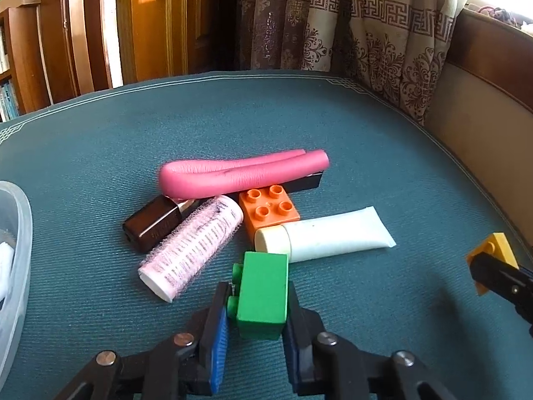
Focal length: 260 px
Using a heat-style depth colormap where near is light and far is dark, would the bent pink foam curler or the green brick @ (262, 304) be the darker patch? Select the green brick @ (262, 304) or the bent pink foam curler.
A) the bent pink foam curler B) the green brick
A
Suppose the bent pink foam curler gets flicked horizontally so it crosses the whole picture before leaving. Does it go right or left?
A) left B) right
B
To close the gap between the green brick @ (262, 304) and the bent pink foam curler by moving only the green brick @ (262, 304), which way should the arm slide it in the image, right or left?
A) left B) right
A
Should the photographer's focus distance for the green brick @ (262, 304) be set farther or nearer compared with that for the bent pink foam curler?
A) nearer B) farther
A
